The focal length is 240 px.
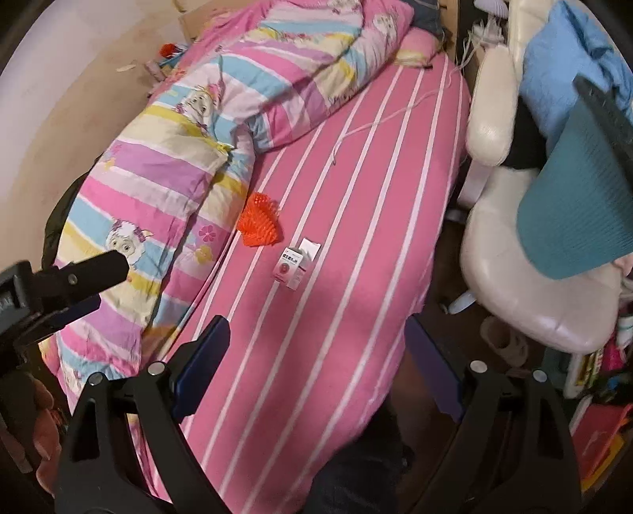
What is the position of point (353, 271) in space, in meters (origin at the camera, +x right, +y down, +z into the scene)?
(0.060, 0.031, 0.407)

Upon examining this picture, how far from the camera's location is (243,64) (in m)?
0.402

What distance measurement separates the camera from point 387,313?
37.4 cm

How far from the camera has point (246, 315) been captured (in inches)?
17.09

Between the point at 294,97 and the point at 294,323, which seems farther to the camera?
the point at 294,97

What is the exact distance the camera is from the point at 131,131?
0.385 meters

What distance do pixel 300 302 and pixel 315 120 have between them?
0.418m

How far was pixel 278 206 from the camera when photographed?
1.625ft

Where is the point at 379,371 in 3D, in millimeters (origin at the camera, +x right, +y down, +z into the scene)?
(107, 204, 373)

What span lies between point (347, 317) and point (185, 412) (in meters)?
0.337

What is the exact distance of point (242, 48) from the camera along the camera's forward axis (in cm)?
42.6

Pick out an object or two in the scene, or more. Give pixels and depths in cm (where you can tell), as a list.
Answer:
- mesh (259, 225)
- carton (293, 265): 40.3 cm

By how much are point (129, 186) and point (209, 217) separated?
189 mm

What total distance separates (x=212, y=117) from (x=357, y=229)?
0.387 metres

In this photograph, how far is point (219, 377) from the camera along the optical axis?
404 mm

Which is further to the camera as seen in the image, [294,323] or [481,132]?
[294,323]

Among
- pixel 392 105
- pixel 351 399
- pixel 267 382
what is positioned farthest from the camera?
pixel 392 105

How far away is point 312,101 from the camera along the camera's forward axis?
483mm
